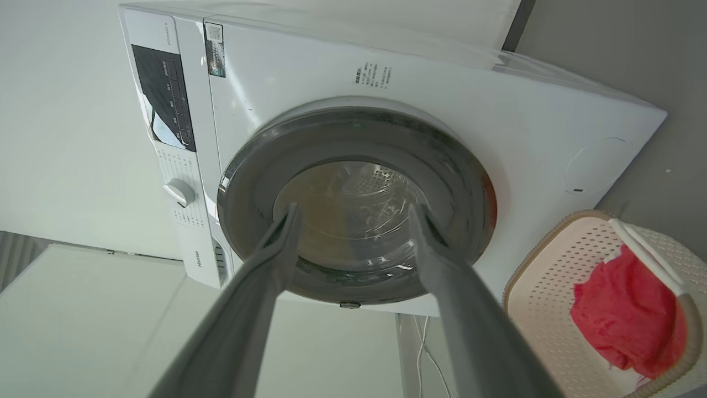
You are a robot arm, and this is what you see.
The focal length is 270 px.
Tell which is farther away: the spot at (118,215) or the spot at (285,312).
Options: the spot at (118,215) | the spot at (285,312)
the spot at (285,312)
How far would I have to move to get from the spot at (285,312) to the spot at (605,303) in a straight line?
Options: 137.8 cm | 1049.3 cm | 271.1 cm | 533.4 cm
137.8 cm
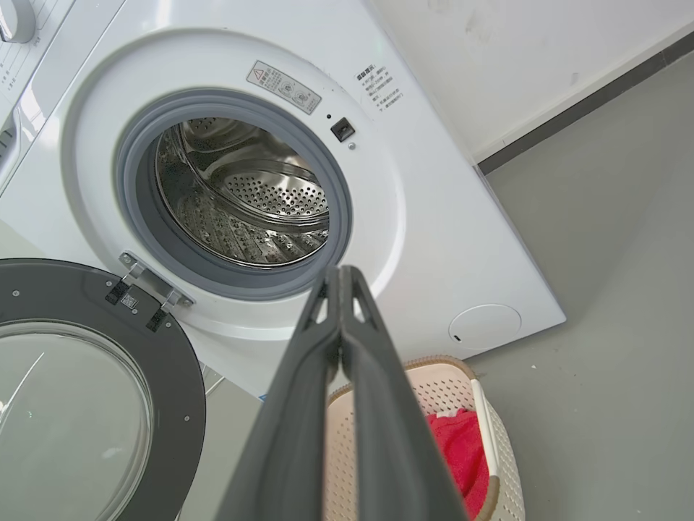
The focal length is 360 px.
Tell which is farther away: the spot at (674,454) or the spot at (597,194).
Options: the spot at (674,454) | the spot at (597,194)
the spot at (597,194)
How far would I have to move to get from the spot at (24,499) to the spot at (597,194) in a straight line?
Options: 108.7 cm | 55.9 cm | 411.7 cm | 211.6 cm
108.7 cm
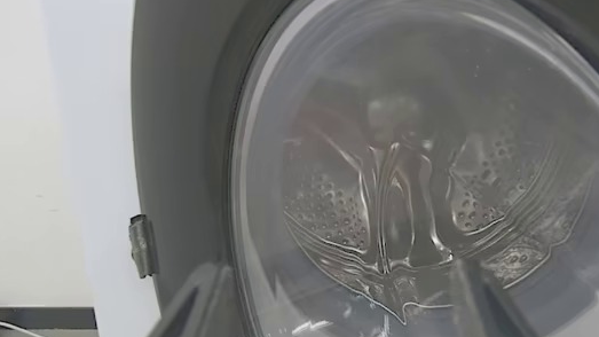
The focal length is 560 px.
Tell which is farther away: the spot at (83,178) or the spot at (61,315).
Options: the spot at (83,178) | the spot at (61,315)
the spot at (61,315)
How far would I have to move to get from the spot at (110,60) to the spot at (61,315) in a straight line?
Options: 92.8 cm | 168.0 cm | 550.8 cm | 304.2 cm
92.8 cm
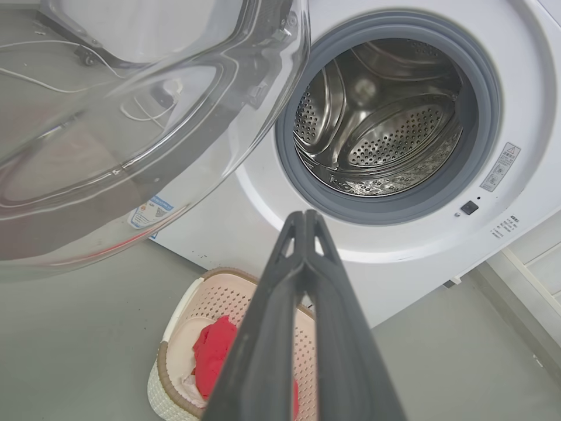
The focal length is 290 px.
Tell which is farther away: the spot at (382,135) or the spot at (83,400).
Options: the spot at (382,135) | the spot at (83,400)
the spot at (382,135)
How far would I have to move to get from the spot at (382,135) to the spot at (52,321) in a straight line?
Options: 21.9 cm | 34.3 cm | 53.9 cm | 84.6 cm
84.6 cm
